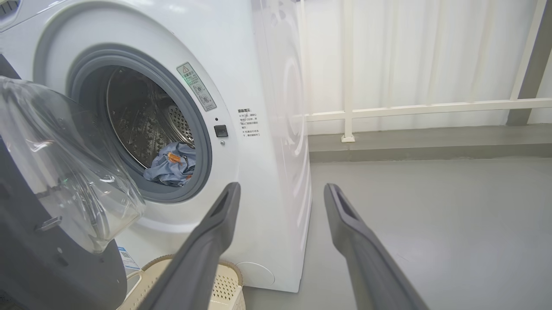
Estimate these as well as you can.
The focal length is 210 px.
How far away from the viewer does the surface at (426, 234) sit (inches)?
Looks like 26.7 in.

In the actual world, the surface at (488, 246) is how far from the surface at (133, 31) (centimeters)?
Approximately 100.8 cm.

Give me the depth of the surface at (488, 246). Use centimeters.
Close to 59.6 cm.

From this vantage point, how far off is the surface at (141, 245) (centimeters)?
The depth is 60.6 cm.

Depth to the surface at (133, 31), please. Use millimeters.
Somewhere near 331 mm.

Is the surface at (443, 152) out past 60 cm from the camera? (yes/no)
Yes

